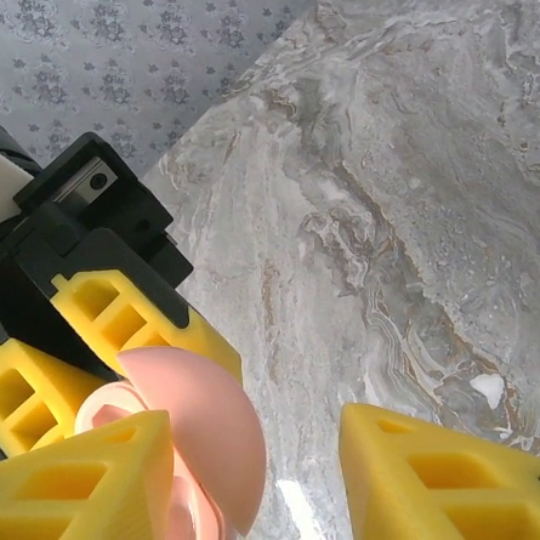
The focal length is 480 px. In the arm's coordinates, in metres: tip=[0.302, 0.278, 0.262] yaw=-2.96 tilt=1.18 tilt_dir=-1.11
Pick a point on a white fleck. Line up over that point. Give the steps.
White fleck: at (488, 385)
Spot straight below the gripper: (510, 538)
Offset right in the image ≈ 0.014 m (measured in the arm's xy plane; from this camera angle, the point appears left of the landing spot)
Offset up in the image ≈ 0.083 m
Image right, in the arm's axes = (cos(yaw), sin(yaw)) = (cos(-2.96), sin(-2.96)) = (-0.984, -0.181)
Image up, in the arm's axes = (-sin(yaw), cos(yaw)) = (0.181, -0.984)
Move = offset right * image right + offset up * image up = 0.014 * (-0.984, -0.181) + 0.083 * (0.181, -0.984) = (0.001, -0.084) m
Goal = tip + move = (0.302, 0.278) + (0.001, -0.084) = (0.303, 0.194) m
Distance to move = sqrt(0.001^2 + (-0.084)^2) = 0.084 m
Lined up already (within 0.02 m)? 0.084 >= 0.02, so no
